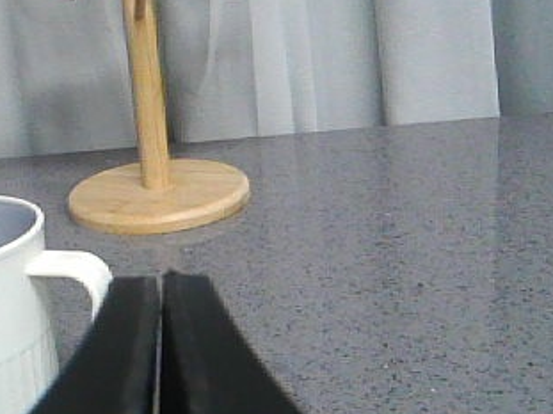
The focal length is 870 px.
how far is it the spot at pixel (x=116, y=159) to the spot at pixel (x=313, y=111)
Use metres. Leave out the unit.
Answer:
0.180
Need the farther of the spot at pixel (x=116, y=159) and the spot at pixel (x=516, y=247) from the camera.
Answer:
spot at pixel (x=116, y=159)
the camera and the spot at pixel (x=223, y=372) less than 0.2 meters apart? Yes or no?
Answer:
Yes
Say which is nearer to the lens: the spot at pixel (x=20, y=381) or the spot at pixel (x=313, y=111).
Answer:
spot at pixel (x=20, y=381)
Let me know the depth of the spot at pixel (x=436, y=63). Use metres. Leave out the unit.
Answer:
0.762
I'm wondering how far the spot at pixel (x=436, y=63) is from the spot at pixel (x=20, y=381). Use metres. Leave out the unit.
Answer:
0.531
So is the spot at pixel (x=365, y=358) further from the camera than 0.19 meters, would you say? Yes or no?
Answer:
Yes
